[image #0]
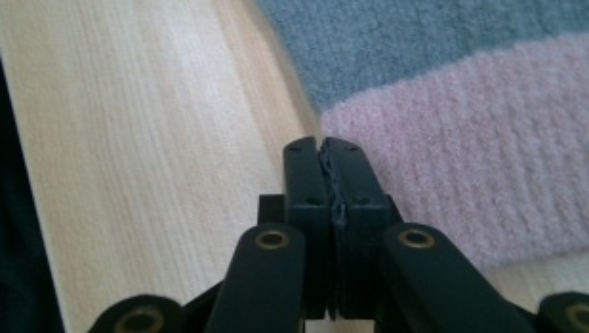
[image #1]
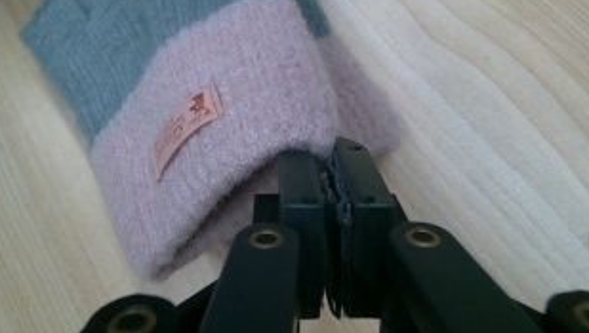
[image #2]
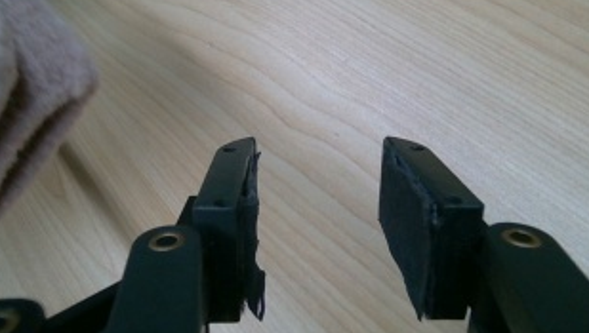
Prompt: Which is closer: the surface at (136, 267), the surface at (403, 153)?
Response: Looks like the surface at (136, 267).

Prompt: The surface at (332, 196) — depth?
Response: Around 18.8 centimetres.

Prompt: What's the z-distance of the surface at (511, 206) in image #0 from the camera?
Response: It's about 10.3 centimetres away.

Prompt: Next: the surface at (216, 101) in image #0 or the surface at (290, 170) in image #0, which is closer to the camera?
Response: The surface at (290, 170) in image #0 is closer to the camera.

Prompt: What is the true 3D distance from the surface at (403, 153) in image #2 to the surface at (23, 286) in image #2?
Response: roughly 19.6 centimetres

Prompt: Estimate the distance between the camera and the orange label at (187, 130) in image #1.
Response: 13.4 centimetres from the camera.

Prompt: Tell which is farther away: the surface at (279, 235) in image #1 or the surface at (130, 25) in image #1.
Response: The more distant is the surface at (130, 25) in image #1.

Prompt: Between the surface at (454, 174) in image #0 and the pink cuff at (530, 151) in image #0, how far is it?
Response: Best guess: 2.4 centimetres.

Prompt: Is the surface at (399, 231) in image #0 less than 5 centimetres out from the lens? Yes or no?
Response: No.

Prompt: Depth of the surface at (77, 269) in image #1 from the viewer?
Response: 16.2 centimetres.

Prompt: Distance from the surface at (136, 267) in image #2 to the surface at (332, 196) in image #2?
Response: My estimate is 13.2 centimetres.

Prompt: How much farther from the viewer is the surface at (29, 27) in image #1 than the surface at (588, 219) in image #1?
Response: 3.0 centimetres farther.

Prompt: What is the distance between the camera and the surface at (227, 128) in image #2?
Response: About 20.9 centimetres.

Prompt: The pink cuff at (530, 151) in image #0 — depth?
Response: The camera is 10.2 centimetres from the pink cuff at (530, 151) in image #0.

